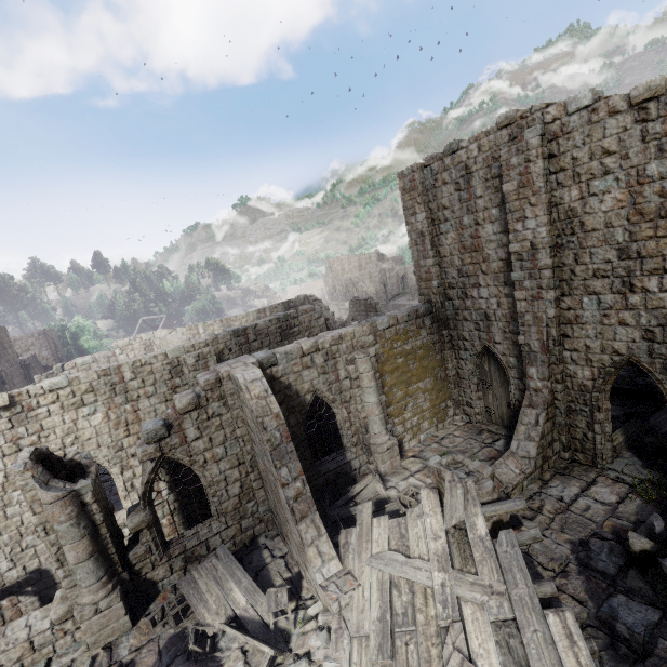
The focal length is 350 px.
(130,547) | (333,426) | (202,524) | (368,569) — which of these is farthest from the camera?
(333,426)

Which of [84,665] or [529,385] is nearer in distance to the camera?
[84,665]

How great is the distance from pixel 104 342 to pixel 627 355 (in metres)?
57.6

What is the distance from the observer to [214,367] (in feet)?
38.9

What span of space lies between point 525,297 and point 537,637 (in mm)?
9374

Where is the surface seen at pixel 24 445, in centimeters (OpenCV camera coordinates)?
(-1045, 381, 1181)

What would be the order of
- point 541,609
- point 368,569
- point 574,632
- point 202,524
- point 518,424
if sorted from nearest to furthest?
1. point 574,632
2. point 541,609
3. point 368,569
4. point 202,524
5. point 518,424

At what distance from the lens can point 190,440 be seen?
10.9 metres

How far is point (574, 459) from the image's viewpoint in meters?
12.4

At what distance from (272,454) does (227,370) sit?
329 cm

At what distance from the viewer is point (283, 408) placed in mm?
12394

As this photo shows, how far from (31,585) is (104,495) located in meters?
5.45

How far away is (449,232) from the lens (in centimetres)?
1446

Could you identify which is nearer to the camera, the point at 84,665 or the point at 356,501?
the point at 84,665

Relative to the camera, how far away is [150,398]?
544 inches

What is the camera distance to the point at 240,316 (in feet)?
82.9

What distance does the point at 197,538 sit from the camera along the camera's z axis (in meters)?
11.2

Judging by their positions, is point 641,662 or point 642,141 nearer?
point 641,662

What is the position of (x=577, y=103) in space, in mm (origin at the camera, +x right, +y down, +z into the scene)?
(6756, -6356, 9523)

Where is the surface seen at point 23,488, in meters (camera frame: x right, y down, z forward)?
(-7.76, 3.88, 8.73)

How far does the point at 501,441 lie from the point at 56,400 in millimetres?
17062

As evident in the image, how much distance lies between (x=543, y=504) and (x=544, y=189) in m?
9.77

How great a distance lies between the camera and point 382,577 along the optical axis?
26.8ft
